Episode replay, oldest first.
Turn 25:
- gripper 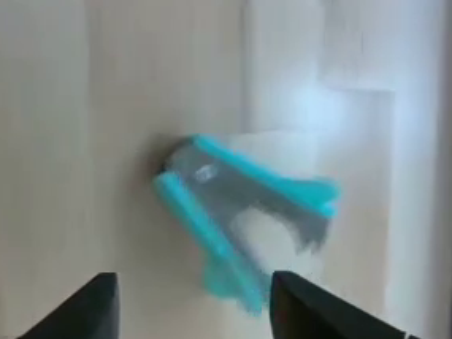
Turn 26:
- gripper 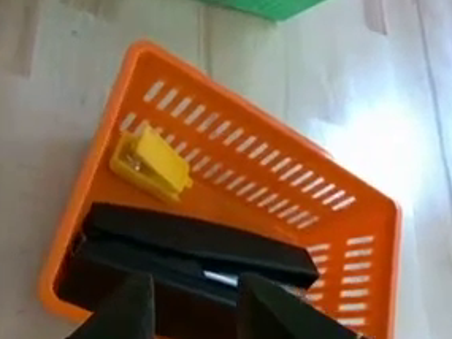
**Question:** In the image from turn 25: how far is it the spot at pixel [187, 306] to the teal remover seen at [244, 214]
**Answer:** 36 millimetres

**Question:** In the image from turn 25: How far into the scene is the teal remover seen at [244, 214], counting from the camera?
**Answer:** 152 millimetres

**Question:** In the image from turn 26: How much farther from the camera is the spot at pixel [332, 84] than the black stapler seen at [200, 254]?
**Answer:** 150 millimetres

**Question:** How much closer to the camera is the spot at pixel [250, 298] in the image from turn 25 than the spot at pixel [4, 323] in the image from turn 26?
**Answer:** 37 millimetres

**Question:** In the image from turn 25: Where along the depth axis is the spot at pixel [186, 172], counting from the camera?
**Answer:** 147 millimetres

